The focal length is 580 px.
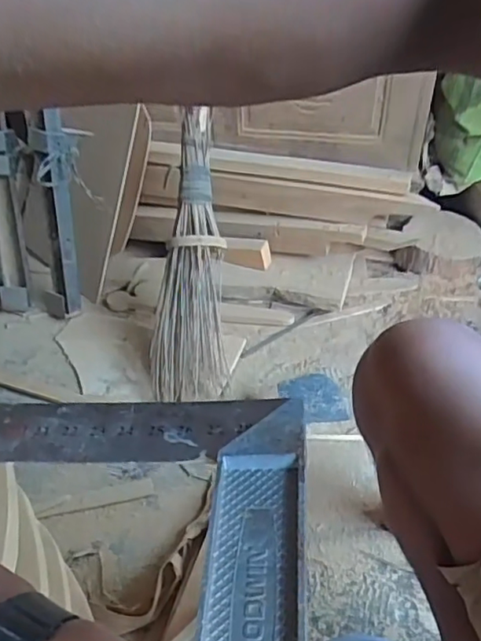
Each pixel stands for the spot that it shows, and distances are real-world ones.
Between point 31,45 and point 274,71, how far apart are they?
101 millimetres

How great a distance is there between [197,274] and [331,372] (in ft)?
0.972

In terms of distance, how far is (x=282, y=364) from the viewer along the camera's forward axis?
1084 millimetres

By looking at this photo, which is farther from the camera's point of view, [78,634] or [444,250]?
[444,250]

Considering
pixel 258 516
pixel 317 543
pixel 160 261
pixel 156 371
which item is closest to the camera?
pixel 258 516

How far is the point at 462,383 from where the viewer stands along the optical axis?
43.4 centimetres

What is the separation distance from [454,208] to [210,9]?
44.83 inches

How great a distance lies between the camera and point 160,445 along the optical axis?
18.5 centimetres

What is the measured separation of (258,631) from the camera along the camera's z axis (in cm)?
13.0

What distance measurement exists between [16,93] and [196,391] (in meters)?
0.851

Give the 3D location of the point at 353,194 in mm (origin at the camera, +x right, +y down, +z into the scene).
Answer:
(208, -216, 1133)

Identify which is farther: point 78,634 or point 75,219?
point 75,219

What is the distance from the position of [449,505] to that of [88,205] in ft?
3.009

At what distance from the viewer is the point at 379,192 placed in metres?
1.132

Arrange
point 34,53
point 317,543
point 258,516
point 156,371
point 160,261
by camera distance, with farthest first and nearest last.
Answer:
1. point 160,261
2. point 156,371
3. point 317,543
4. point 34,53
5. point 258,516

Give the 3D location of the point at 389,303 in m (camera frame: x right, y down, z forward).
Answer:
(0.301, -0.023, 1.192)

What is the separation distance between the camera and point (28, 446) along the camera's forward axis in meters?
0.189

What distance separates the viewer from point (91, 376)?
3.532ft

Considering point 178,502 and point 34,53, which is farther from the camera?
point 178,502

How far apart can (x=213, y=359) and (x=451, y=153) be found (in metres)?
0.634

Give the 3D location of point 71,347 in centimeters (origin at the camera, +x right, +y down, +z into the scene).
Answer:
(-32.8, 6.2, 114.3)

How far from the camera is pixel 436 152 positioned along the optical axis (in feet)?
4.024

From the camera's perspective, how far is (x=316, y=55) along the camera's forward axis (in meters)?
0.252
